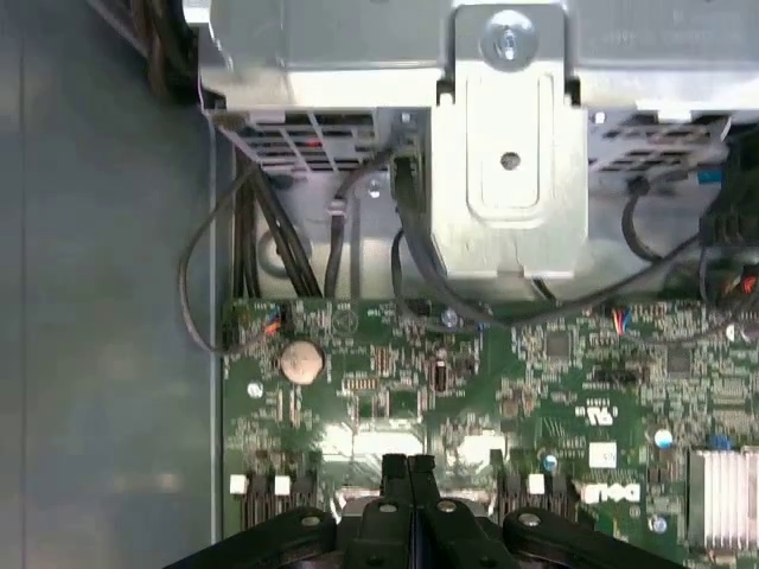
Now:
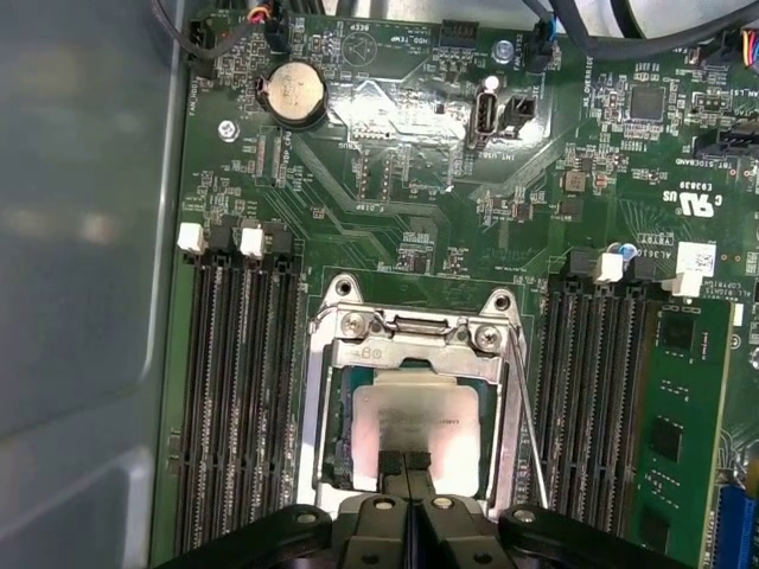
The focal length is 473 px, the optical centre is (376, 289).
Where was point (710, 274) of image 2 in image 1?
[614, 465]
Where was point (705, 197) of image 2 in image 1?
[605, 409]
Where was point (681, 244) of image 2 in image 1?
[591, 445]
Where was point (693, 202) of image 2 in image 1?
[597, 414]
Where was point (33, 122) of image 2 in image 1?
[147, 484]
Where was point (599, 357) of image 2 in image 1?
hidden
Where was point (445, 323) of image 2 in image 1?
hidden
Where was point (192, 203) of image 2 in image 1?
[233, 442]
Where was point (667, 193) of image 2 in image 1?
[577, 409]
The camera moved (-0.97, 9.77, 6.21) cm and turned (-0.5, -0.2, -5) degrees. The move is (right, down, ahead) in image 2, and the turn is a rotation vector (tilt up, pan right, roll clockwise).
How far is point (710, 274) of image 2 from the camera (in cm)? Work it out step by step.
Match in image 1: (614, 465)
Lens distortion: small
Corrected for the turn = (614, 465) rotated by (0.5, 0.2, 5) degrees = (599, 481)
Parallax in y = 481 - 274 = 207 px
Pixels from centre = 481 - 289 = 192 px
Depth = (focal length * move down - pixels from centre * move ahead) / parallax = (473 * 9.77 - 192 * 6.21) / 207 = (4621.21 - 1192.32) / 207 = 3428.89 / 207 = 16.6 cm
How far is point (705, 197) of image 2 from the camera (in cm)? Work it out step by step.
Match in image 1: (605, 409)
Lens distortion: small
Corrected for the turn = (605, 409) rotated by (0.5, 0.2, 5) degrees = (595, 424)
Parallax in y = 424 - 197 = 227 px
Pixels from centre = 424 - 289 = 135 px
Depth = (focal length * move down - pixels from centre * move ahead) / parallax = (473 * 9.77 - 135 * 6.21) / 227 = (4621.21 - 838.35) / 227 = 3782.86 / 227 = 16.7 cm
